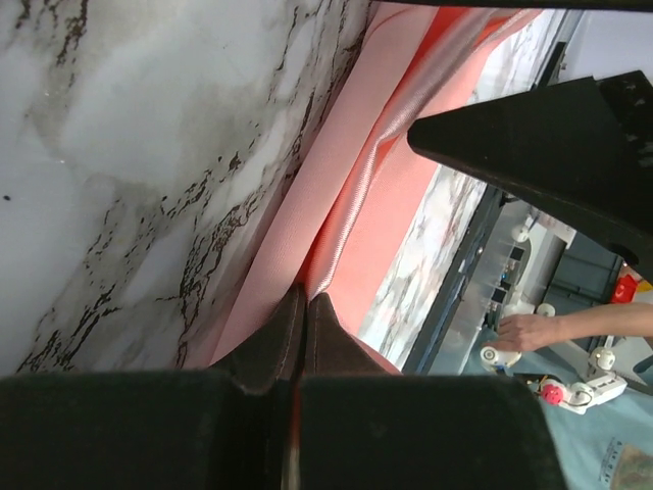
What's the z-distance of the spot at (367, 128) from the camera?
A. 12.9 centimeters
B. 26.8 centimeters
A. 12.9 centimeters
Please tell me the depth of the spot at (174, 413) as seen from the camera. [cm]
3.1 centimeters
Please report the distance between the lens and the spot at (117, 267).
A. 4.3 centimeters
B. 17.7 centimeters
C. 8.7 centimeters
C. 8.7 centimeters
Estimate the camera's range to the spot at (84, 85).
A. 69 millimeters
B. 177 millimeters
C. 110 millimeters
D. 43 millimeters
A. 69 millimeters
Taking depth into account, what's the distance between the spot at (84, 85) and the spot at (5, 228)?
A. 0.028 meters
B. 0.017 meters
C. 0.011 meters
A. 0.028 meters
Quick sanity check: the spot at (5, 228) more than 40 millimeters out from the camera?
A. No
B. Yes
B. Yes
